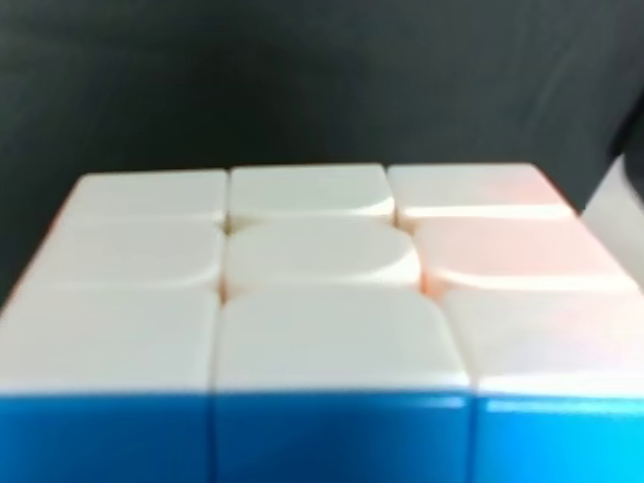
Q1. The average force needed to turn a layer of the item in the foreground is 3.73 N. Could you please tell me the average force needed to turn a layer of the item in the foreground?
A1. The average force needed to turn a layer is 3.73 N.

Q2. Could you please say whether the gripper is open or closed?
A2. I'm sorry, but I can't tell, because the gripper's fingers aren't clearly visible in this photo.

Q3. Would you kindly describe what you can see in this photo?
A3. A puzzle cube fills much of the frame in a close-up, with a three-by-three white face on top and part of a blue face along the bottom edge. Behind it is a plain, dark grey or black background. A blurry white and black shape is partly visible at the right edge.

Q4. Find the distance between pixel 376,86 and the cube seen at 314,336. [cm]
A4. About 31.0 cm apart.

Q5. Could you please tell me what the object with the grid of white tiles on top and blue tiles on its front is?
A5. It looks like a Rubik's-style puzzle cube.

